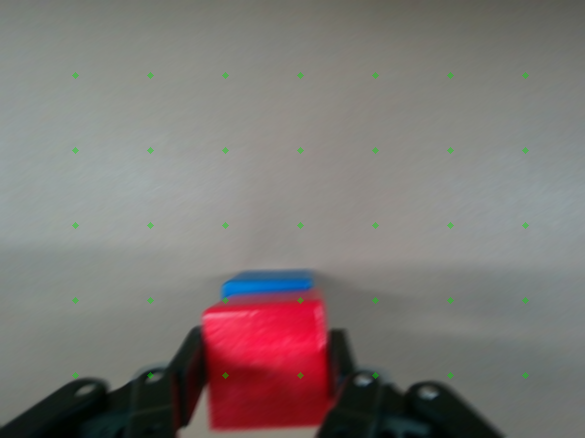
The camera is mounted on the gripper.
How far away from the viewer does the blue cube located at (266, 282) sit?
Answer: 197 mm.
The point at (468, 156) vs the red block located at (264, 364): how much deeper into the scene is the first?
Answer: 90 mm.
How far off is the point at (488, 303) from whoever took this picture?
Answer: 233 mm.
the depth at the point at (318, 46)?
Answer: 241 mm.
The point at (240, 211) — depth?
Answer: 242 mm.
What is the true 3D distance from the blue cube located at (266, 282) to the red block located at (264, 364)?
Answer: 57 mm.
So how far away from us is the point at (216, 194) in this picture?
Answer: 243 mm.
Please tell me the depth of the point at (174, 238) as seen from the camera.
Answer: 244 mm.
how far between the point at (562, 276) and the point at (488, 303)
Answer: 51 mm.
